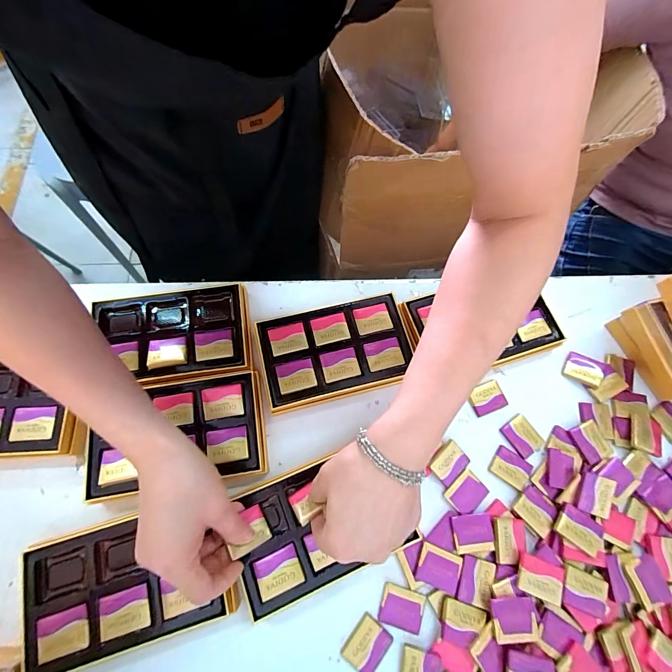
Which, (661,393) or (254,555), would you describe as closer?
(254,555)

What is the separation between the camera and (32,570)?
0.973 feet

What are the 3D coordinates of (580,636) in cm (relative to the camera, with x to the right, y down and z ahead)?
(22.4, 27.5, 31.2)

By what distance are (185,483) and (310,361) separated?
164 millimetres

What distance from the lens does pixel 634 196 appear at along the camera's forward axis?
646mm

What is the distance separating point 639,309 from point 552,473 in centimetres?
20.7

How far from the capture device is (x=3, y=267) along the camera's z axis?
0.243 m

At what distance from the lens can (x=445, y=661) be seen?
30.7cm

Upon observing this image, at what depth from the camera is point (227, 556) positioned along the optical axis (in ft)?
0.943

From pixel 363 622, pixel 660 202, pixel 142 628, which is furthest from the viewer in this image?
pixel 660 202

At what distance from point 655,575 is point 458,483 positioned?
19.8 cm

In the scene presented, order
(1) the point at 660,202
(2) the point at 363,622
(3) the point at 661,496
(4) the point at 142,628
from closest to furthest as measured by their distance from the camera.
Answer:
1. (4) the point at 142,628
2. (2) the point at 363,622
3. (3) the point at 661,496
4. (1) the point at 660,202

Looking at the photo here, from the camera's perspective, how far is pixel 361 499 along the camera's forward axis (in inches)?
9.18

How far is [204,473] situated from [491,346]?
23.3cm

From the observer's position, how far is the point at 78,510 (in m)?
0.337

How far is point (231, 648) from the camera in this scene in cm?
30.9

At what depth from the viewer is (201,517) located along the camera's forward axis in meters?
0.248

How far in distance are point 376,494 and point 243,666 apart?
23.6 cm

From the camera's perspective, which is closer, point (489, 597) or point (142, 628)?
point (142, 628)

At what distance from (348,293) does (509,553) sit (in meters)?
0.324

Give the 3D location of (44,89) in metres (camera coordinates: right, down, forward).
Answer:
(-0.287, -0.243, 0.336)

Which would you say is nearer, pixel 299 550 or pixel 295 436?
pixel 299 550

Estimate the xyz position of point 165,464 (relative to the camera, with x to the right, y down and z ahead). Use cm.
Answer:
(-12.5, 9.4, 24.9)
